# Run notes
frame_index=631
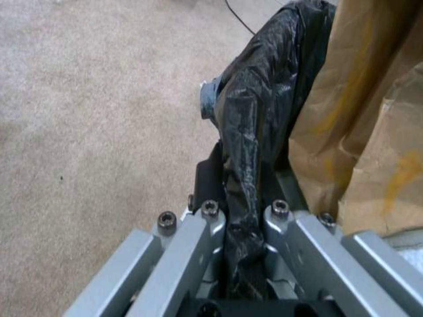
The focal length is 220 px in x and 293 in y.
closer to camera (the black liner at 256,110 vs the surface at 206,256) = surface at 206,256
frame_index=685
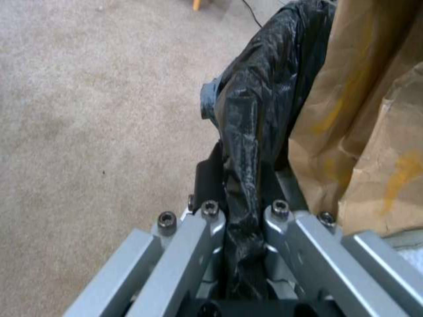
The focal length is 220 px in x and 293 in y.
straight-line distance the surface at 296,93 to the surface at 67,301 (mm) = 422
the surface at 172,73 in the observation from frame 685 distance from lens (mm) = 777
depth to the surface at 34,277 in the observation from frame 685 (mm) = 360
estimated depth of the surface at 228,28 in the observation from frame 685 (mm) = 1133
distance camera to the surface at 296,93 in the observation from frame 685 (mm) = 147
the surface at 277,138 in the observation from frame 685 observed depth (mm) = 150
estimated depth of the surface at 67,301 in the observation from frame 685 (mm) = 356
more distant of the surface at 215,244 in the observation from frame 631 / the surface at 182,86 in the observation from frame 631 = surface at 182,86 in the observation from frame 631
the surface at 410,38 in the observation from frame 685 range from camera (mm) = 134
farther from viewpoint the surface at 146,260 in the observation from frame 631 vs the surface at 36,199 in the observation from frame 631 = surface at 36,199 in the observation from frame 631
